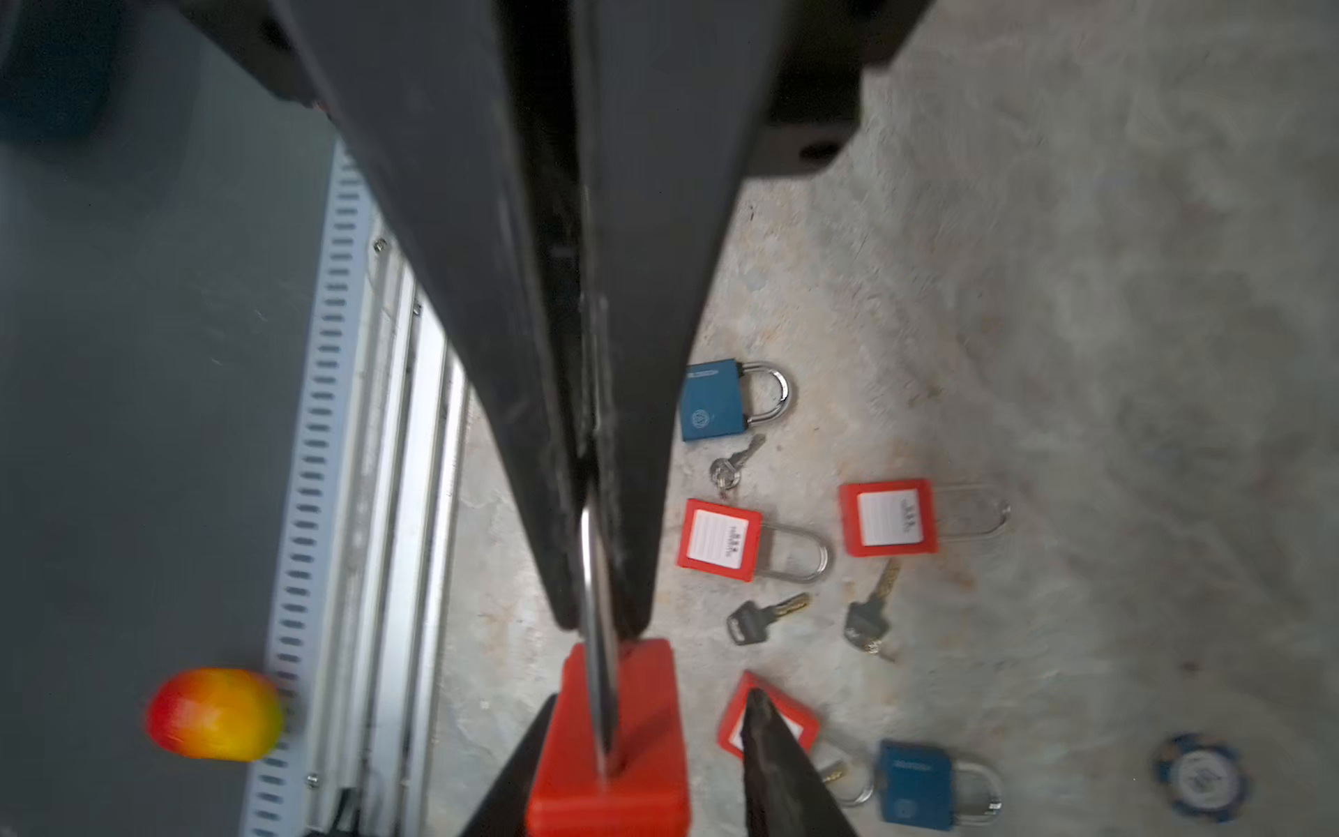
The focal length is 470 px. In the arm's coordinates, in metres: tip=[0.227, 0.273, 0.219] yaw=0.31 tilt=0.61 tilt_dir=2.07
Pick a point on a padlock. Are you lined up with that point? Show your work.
Padlock: pixel (630, 768)
Going straight down, the gripper lands at: (639, 720)
Offset right in the image ≈ 0.003 m
Offset up in the image ≈ 0.005 m, after correcting for the viewing angle (in raw pixels, the point is below the landing spot)
Image right, in the arm's axes = (cos(yaw), sin(yaw)) = (cos(0.31), sin(0.31)) = (0.952, 0.305)
Image up, in the arm's axes = (-sin(yaw), cos(yaw)) = (-0.305, 0.952)
Move = offset right · image right + offset up · image up = 0.003 · (0.952, 0.305) + 0.005 · (-0.305, 0.952) = (0.001, 0.006) m
Target = tip + move = (0.227, 0.273) + (0.001, 0.006) = (0.228, 0.279) m
Distance to move = √(0.001² + 0.006²) = 0.006 m
Lined up (within 0.02 m)? 0.006 < 0.02, so yes
